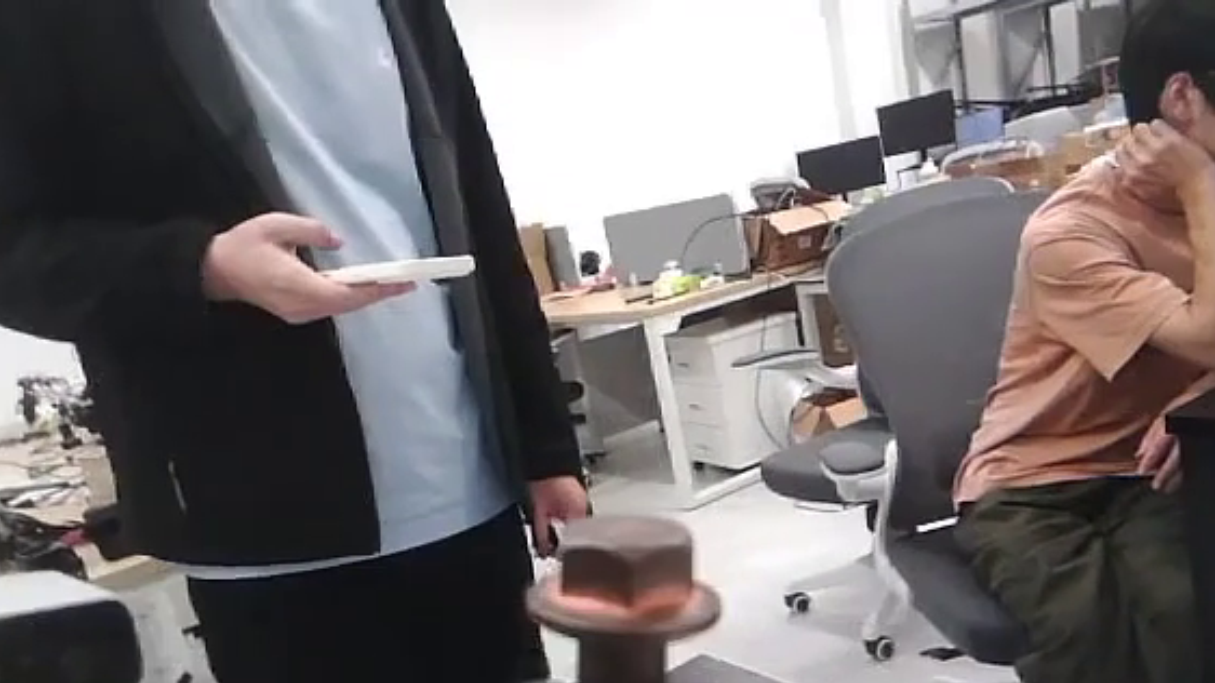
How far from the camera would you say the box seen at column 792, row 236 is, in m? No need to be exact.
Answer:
About 3.5 metres.
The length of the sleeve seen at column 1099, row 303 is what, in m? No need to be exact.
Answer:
I'd put the sleeve seen at column 1099, row 303 at 0.2 metres.
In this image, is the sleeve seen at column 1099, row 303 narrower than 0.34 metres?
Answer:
Yes.
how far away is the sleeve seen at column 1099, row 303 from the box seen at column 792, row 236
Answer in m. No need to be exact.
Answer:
Straight line: 2.2 metres.
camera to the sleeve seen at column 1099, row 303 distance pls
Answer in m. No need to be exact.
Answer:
Estimated at 1.4 metres.
